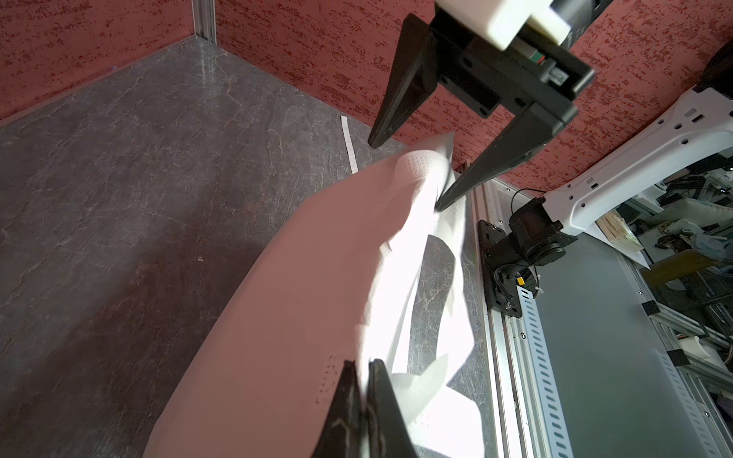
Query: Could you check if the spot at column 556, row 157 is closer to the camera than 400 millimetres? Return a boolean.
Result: false
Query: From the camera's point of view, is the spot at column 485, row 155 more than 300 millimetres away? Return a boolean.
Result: false
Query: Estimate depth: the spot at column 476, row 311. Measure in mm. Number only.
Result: 441
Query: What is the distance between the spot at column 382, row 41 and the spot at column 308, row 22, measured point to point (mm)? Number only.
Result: 171
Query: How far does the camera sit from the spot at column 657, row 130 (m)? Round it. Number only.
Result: 0.32
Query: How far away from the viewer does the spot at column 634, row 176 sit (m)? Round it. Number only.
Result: 0.33
